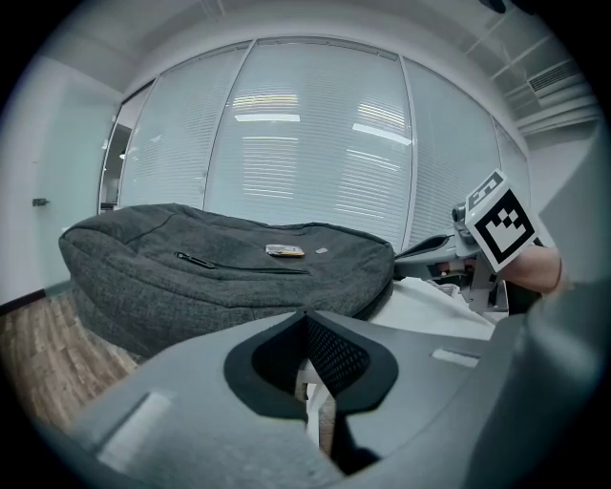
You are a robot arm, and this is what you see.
the point at (390, 223) z-depth:
68.0cm.
sensor-to-point at (353, 274) distance:
17.8cm.
distance camera to the point at (209, 219):
28.5cm.
